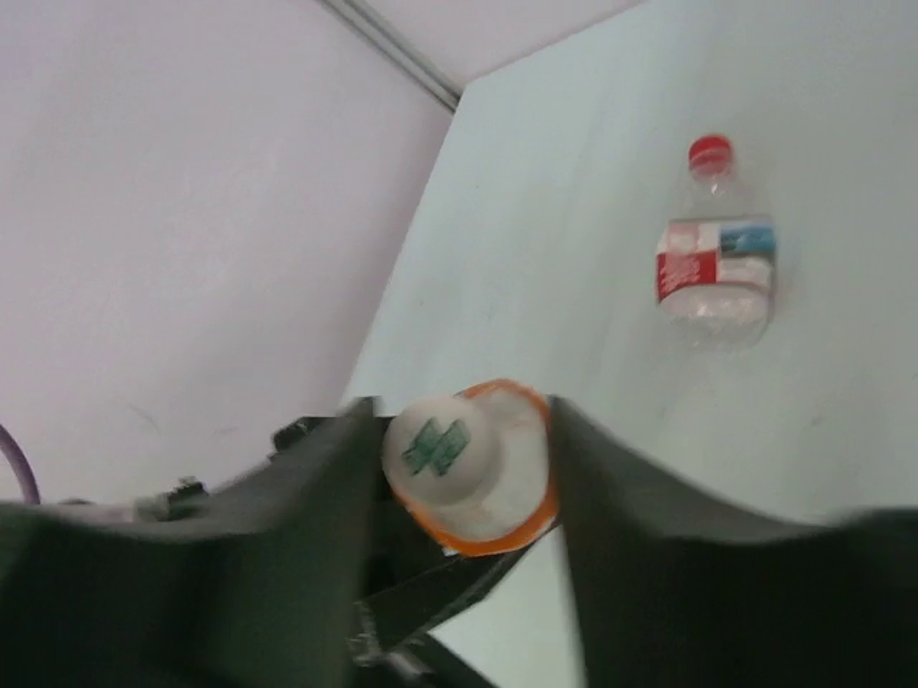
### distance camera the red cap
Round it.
I'd estimate 17 inches.

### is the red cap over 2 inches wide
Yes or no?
no

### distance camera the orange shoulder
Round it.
Approximately 7 inches.

